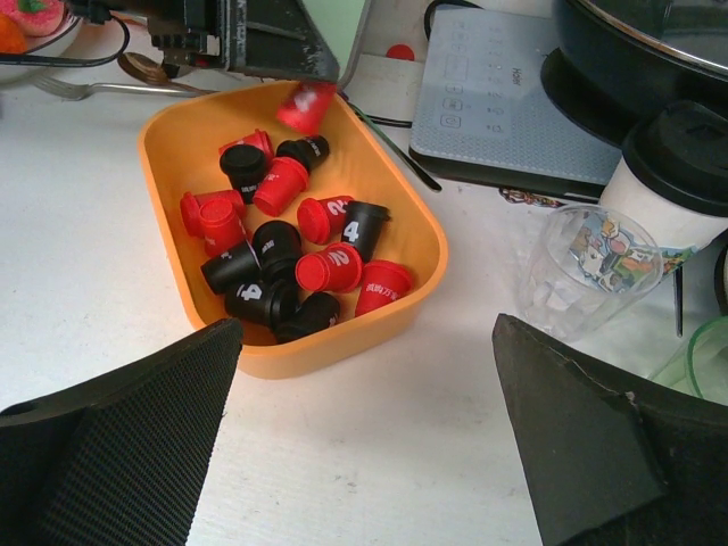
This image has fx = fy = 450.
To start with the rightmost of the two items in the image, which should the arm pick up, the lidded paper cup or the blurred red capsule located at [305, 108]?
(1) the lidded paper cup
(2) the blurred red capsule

1

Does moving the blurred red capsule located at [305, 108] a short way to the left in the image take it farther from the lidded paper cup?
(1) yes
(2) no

1

